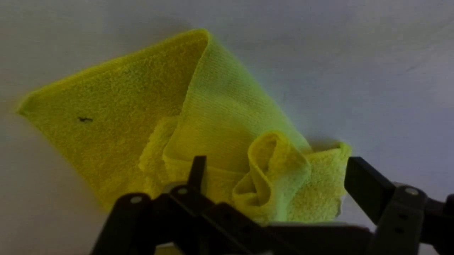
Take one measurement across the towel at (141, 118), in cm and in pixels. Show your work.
Physical size: about 22.2 cm
Endpoints: (18, 109), (297, 130)
Size in pixels = sqrt((297 - 18)^2 + (130 - 109)^2) = 280 px
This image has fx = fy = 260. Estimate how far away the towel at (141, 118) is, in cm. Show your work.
Depth = focal length * physical size / size in pixels = 260 * 22.2 / 280 = 20.6 cm
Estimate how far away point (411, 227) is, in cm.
8.6
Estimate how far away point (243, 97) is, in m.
0.190
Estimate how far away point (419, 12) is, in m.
0.167
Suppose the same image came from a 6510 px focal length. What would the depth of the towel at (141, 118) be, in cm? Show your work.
Depth = focal length * physical size / size in pixels = 6510 * 22.2 / 280 = 516.1 cm
